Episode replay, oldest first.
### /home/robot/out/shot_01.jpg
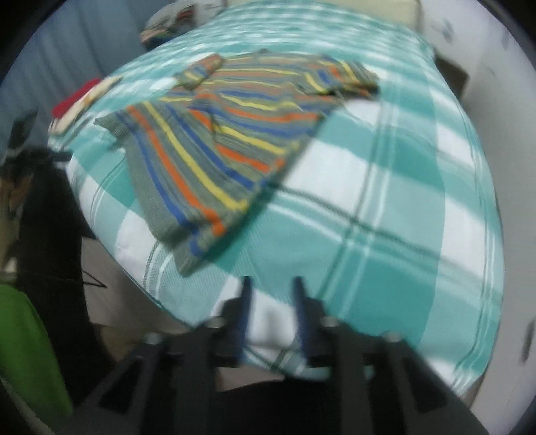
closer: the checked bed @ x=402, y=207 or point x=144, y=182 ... the checked bed @ x=402, y=207
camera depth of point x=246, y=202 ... 18.4 cm
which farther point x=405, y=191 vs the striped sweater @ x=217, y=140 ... the striped sweater @ x=217, y=140
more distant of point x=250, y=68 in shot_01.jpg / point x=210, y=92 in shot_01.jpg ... point x=250, y=68 in shot_01.jpg
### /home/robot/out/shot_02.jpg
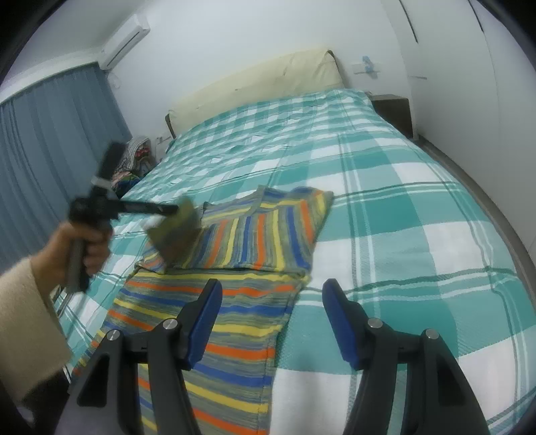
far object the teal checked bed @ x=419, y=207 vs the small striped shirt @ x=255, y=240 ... the small striped shirt
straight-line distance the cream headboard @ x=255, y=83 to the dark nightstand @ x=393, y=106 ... 107.6 cm
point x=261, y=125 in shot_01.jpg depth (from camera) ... 22.5 cm
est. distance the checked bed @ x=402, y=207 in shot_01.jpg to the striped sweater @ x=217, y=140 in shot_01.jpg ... 21.4 cm
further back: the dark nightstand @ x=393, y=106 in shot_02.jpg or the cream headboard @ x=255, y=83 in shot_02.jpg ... the cream headboard
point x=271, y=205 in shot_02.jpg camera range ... 37.6 cm
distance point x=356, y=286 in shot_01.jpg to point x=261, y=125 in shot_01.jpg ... 20.1 cm
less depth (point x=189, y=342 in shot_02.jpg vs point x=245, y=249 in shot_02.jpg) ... point x=189, y=342 in shot_02.jpg
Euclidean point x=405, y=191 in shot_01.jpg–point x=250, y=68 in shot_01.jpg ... 38.8 cm
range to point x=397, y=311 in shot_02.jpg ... 15.6 cm
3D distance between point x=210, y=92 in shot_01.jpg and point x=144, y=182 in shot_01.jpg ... 19.8 cm
